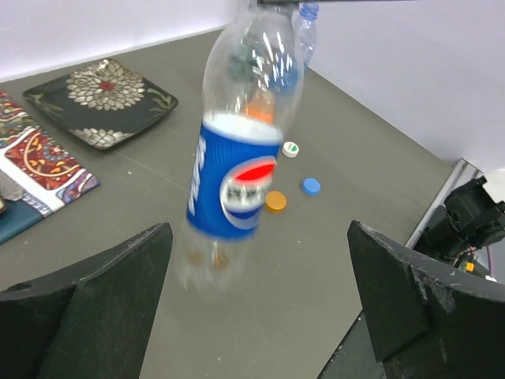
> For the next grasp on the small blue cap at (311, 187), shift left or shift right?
Right
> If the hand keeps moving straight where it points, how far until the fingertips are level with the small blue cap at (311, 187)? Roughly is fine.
28 cm
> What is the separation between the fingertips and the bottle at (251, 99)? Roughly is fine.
8 cm
